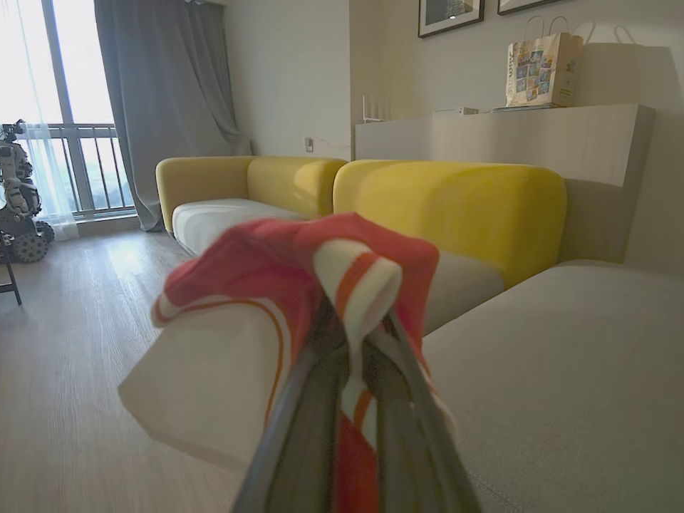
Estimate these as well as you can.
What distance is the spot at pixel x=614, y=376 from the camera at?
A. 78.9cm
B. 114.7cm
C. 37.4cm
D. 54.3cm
D

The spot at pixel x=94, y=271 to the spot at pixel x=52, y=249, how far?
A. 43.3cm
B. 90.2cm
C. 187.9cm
B

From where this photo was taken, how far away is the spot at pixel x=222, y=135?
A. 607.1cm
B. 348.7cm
B

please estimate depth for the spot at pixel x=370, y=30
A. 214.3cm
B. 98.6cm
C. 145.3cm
A

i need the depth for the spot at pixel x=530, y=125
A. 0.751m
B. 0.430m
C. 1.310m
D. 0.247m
C

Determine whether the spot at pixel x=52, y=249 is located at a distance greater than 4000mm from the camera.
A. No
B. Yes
A

